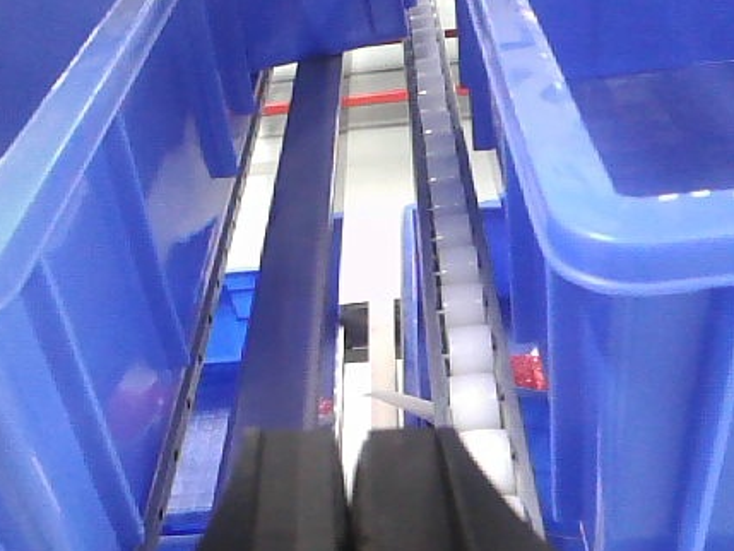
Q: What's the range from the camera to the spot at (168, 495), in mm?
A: 346 mm
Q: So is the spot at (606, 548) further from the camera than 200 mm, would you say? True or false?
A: true
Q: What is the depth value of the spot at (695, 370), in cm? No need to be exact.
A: 22 cm
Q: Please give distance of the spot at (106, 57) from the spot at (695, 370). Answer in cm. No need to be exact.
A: 22 cm
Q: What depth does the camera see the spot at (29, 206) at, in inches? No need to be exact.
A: 9 in
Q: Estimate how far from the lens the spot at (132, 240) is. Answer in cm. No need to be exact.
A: 33 cm
